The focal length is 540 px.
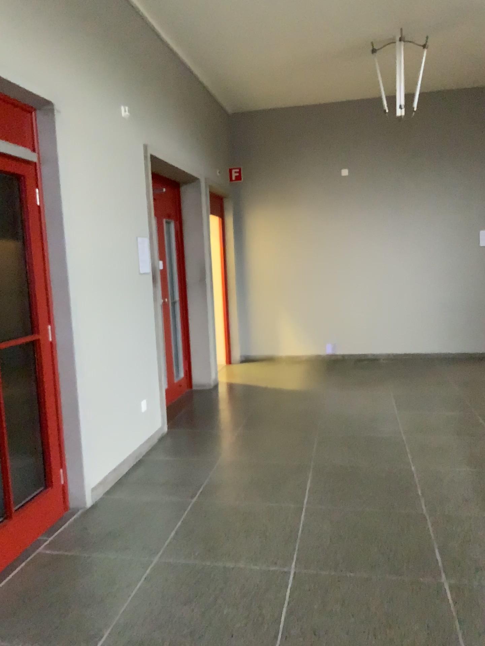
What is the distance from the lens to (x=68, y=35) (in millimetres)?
3281

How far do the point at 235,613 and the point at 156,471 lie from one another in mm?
1666

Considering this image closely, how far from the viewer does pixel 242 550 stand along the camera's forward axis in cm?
274

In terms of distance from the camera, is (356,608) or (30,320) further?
(30,320)

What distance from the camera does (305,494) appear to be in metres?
3.36

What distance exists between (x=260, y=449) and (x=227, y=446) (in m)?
0.27

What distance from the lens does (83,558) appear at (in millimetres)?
2729

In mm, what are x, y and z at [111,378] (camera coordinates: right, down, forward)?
(-926, 446, 3846)

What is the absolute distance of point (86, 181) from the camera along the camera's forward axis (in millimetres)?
3469

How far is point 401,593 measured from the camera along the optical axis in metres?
2.35

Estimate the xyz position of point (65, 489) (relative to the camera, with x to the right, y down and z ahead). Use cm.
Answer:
(-104, 103, 319)

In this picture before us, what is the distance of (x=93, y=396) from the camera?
352 cm

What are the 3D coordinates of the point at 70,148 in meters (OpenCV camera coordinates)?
(-1.03, -1.01, 3.27)

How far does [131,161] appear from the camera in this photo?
14.0 ft

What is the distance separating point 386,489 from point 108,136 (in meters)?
3.03

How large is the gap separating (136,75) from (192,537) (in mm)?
3541

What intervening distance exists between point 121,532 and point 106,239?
6.31 feet

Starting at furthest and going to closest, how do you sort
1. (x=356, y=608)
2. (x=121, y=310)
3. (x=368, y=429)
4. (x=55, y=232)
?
(x=368, y=429)
(x=121, y=310)
(x=55, y=232)
(x=356, y=608)

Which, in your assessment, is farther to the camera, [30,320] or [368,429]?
[368,429]

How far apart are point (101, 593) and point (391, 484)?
6.22 ft

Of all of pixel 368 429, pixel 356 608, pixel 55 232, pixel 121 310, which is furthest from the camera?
pixel 368 429

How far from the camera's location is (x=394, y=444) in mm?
4164
